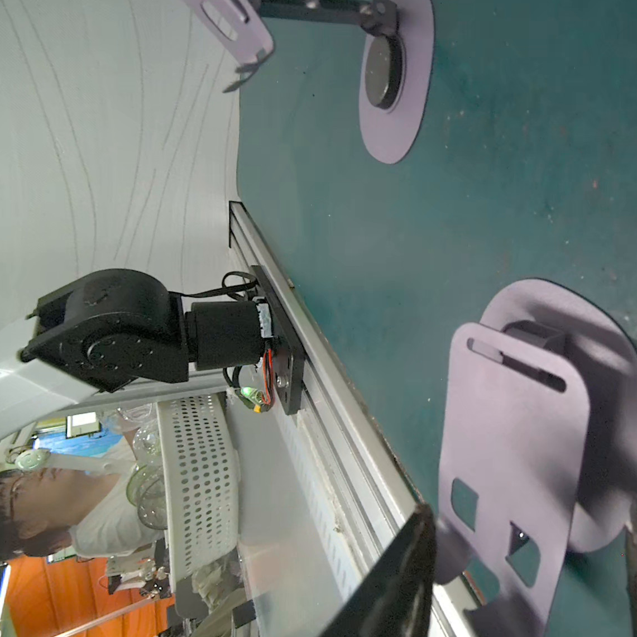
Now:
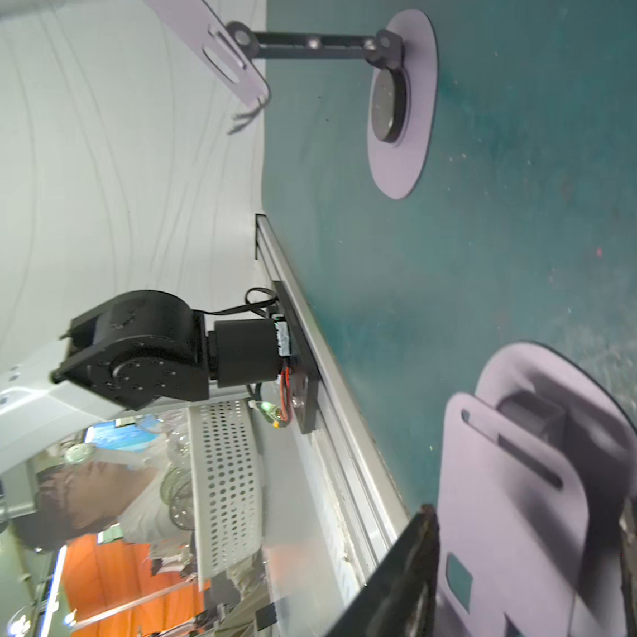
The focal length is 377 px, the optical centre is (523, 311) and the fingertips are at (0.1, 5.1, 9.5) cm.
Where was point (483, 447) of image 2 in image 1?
[487, 369]
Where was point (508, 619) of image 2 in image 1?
[514, 526]
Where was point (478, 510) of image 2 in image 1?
[485, 430]
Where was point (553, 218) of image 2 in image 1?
[551, 160]
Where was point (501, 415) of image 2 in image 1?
[506, 335]
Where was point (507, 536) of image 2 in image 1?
[511, 449]
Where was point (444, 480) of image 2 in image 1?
[448, 410]
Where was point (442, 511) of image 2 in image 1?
[447, 440]
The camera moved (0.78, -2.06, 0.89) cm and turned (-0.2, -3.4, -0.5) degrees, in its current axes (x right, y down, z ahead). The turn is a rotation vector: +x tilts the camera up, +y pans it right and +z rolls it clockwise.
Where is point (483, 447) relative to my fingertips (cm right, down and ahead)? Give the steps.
Same point in image 1: (487, 369)
Lens distortion: small
With the camera's turn undone = (487, 369) rotated by (0.2, 3.4, 0.5) degrees = (509, 367)
Disparity in y = 367 − 447 = -80 px
Pixels from centre = 367 − 311 = 56 px
Depth = (focal length × move down − pixels from centre × move ahead) / disparity = (377 × (-2.06) − 56 × 0.89) / (-80) = (-776.62 − 49.84) / (-80) = -826.46 / (-80) = 10.3 cm
Right of the camera ≈ -1.1 cm
Down from the camera ≈ 3.5 cm
From the fingertips = (right, down, depth) − fingertips = (-1.1, 3.5, 10.3) − (0.1, 5.1, 9.5) = (-1.2, -1.6, 0.8) cm
Between the fingers? maybe
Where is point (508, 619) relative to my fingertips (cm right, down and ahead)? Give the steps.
Same point in image 1: (514, 526)
Lens distortion: small
With the camera's turn undone = (514, 526) rotated by (0.2, 3.4, 0.5) degrees = (535, 524)
Disparity in y = 524 − 619 = -95 px
Pixels from centre = 524 − 311 = 213 px
Depth = (focal length × move down − pixels from centre × move ahead) / disparity = (377 × (-2.06) − 213 × 0.89) / (-95) = (-776.62 − 189.57) / (-95) = -966.19 / (-95) = 10.2 cm
Right of the camera ≈ -0.4 cm
Down from the camera ≈ 7.8 cm
From the fingertips = (right, down, depth) − fingertips = (-0.4, 7.8, 10.2) − (0.1, 5.1, 9.5) = (-0.5, 2.7, 0.7) cm
Between the fingers? no
